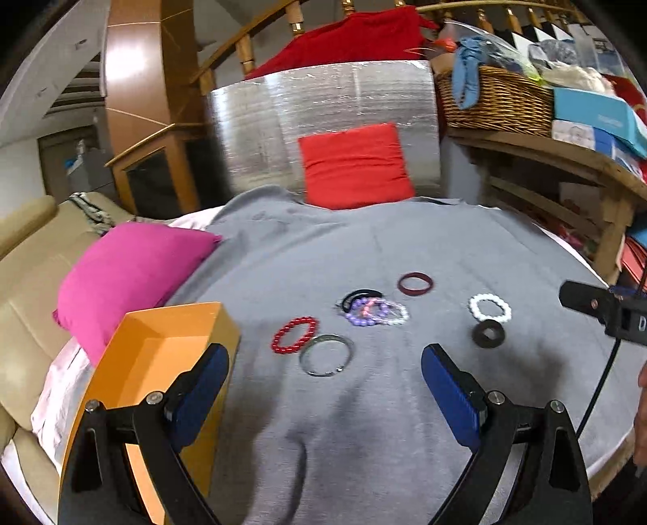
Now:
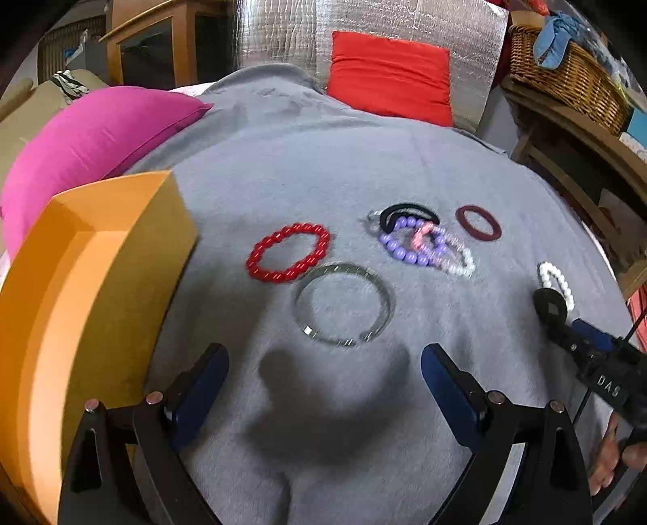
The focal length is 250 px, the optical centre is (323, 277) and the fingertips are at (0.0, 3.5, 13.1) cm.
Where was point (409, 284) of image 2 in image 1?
[363, 338]
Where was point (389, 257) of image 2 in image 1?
[351, 325]
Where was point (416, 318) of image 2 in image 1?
[367, 355]
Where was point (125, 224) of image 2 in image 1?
[186, 332]
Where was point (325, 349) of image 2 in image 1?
[319, 379]
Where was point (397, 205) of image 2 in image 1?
[352, 293]
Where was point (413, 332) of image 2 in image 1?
[366, 362]
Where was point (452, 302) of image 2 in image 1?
[392, 341]
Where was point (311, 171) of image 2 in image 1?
[300, 281]
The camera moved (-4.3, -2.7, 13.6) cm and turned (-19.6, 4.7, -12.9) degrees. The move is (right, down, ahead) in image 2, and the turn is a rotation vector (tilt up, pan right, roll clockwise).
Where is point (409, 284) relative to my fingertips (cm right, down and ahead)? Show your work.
In image 1: (363, 338)
Lens distortion: small
Corrected for the turn = (363, 338) rotated by (19.6, -4.7, 12.9) degrees = (337, 257)
Shift in x = 337 - 409 = -72 px
Pixels from centre = 337 - 323 = 14 px
Depth = (focal length · move right - pixels from centre · move ahead) / shift = (250 · (-4.3) - 14 · 13.6) / (-72) = (-1075 - 190.4) / (-72) = -1265.4 / (-72) = 17.6 cm
Right of the camera ≈ 6.3 cm
Down from the camera ≈ 0.5 cm
From the fingertips = (right, down, depth) - fingertips = (6.3, 0.5, 17.6) - (0.0, 3.5, 13.1) = (6.3, -3.0, 4.5) cm
Between the fingers? no
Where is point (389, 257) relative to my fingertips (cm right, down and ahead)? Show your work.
In image 1: (351, 325)
Lens distortion: small
Corrected for the turn = (351, 325) rotated by (19.6, -4.7, 12.9) degrees = (329, 242)
Shift in x = 329 - 389 = -60 px
Pixels from centre = 329 - 323 = 6 px
Depth = (focal length · move right - pixels from centre · move ahead) / shift = (250 · (-4.3) - 6 · 13.6) / (-60) = (-1075 - 81.6) / (-60) = -1156.6 / (-60) = 19.3 cm
Right of the camera ≈ 5.3 cm
Down from the camera ≈ -1.7 cm
From the fingertips = (right, down, depth) - fingertips = (5.3, -1.7, 19.3) - (0.0, 3.5, 13.1) = (5.3, -5.2, 6.2) cm
Between the fingers? no
